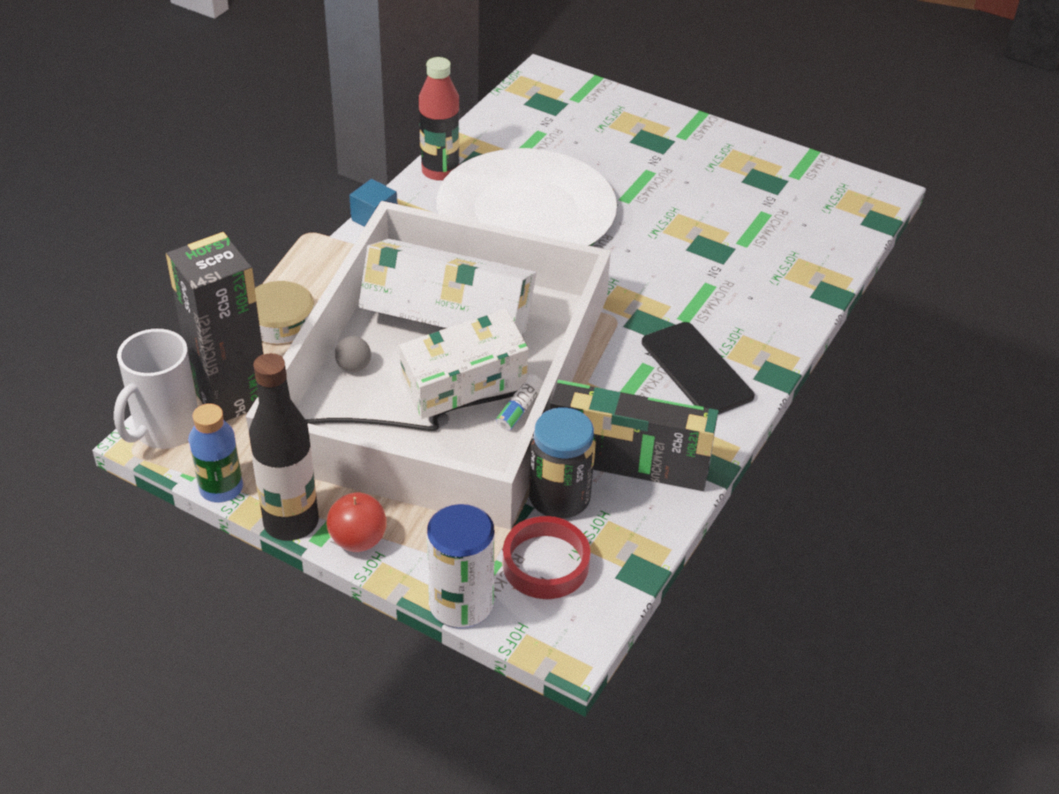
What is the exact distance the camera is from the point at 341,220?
10.401ft

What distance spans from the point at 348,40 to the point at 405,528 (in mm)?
1714

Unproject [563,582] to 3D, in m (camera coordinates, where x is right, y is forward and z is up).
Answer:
(0.035, 1.480, -0.189)

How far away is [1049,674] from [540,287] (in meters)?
1.162

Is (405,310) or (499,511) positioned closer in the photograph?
(499,511)

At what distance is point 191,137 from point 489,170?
5.205ft

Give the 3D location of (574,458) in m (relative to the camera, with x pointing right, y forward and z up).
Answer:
(0.047, 1.504, -0.063)

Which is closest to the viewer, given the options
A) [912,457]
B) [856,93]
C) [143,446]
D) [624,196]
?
[143,446]

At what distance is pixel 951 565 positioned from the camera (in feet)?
8.317

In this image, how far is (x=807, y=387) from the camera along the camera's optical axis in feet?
9.318

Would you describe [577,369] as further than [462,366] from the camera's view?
Yes

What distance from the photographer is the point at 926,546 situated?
8.414 ft

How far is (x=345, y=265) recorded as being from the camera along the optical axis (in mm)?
1745

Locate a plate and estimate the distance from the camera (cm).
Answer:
(530, 194), 197.0 cm

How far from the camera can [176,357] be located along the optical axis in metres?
1.619

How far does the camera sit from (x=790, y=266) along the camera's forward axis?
188.4 cm

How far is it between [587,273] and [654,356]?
0.461ft

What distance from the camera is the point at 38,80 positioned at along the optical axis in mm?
3519
